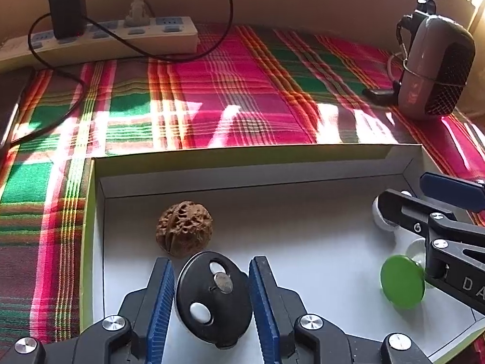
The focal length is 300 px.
[request] If the camera were focused on the power strip, would switching to the walnut mean focusing nearer?
[reply] yes
[request] Which way should the power strip slide to reach the farther side edge of the photo, right or left?
[reply] right
[request] If a robot cleared objects in order of distance from the camera, nearest first, would the walnut be cleared before the power strip?
[reply] yes
[request] Would a gripper entering from the left border of the photo reach the green disc sooner than one entering from the right border?
[reply] no
[request] Tallying items from right to left across the image, does the walnut get tallied before the green disc?
[reply] no
[request] A vertical line starts at the photo's centre and slides sideways. To cross the power strip before reaching a side edge, which way should it slide, left or right?
[reply] left
